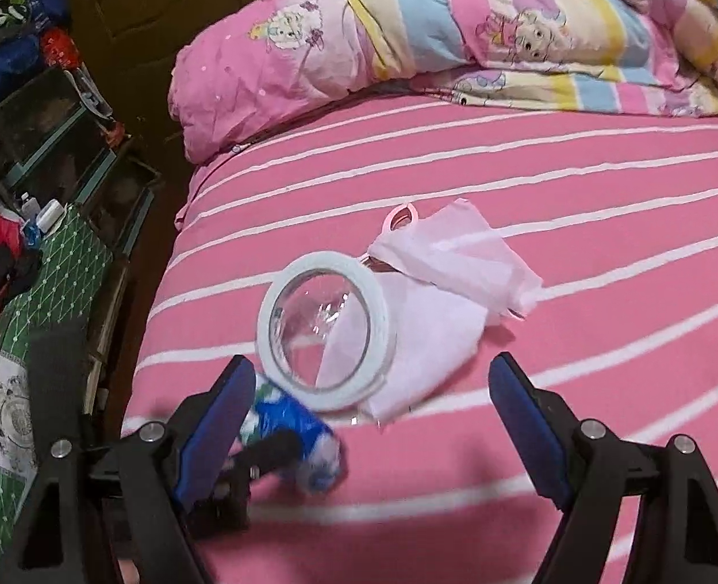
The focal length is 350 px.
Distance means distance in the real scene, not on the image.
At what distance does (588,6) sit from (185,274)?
66.0 cm

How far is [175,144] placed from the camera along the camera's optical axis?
153.4 centimetres

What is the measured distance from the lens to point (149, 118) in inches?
54.22

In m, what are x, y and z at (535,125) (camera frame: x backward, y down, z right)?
(-0.369, -0.206, 0.221)

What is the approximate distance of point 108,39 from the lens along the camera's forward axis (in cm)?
98.9

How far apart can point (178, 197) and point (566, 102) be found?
1.612 metres

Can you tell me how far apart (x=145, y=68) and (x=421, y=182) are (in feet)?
5.268

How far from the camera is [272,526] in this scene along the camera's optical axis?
0.626 feet

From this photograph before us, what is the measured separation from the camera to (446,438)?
8.10 inches

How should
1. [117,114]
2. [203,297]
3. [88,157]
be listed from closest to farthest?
[203,297] < [88,157] < [117,114]

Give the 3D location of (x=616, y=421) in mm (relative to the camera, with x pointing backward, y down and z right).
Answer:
(-176, 88, 167)

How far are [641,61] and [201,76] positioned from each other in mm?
704

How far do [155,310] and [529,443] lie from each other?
38.1 centimetres

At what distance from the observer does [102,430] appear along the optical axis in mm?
835

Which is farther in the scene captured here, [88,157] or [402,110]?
[88,157]

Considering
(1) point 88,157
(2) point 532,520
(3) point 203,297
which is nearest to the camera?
(2) point 532,520

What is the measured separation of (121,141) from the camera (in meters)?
1.339

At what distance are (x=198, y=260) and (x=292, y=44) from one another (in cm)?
33.3

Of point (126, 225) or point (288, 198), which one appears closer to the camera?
point (288, 198)

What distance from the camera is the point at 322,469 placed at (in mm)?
182

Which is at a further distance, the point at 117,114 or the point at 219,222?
the point at 117,114

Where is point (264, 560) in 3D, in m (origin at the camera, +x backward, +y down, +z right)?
(-0.178, 0.178, -0.064)

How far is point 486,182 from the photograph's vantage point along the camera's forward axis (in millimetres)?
328
